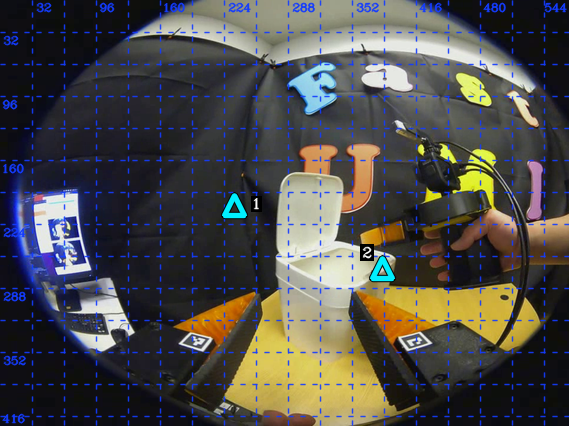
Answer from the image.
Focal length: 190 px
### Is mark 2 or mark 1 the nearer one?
mark 2

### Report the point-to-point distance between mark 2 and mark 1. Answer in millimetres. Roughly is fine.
667

